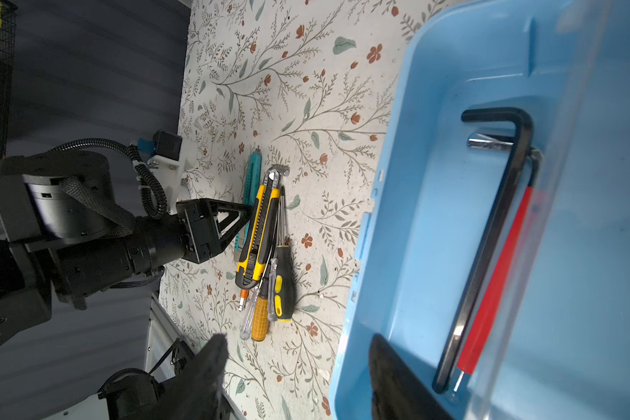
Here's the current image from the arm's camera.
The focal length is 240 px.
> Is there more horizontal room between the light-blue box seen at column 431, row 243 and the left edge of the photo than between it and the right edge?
yes
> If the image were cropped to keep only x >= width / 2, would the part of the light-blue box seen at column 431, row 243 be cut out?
no
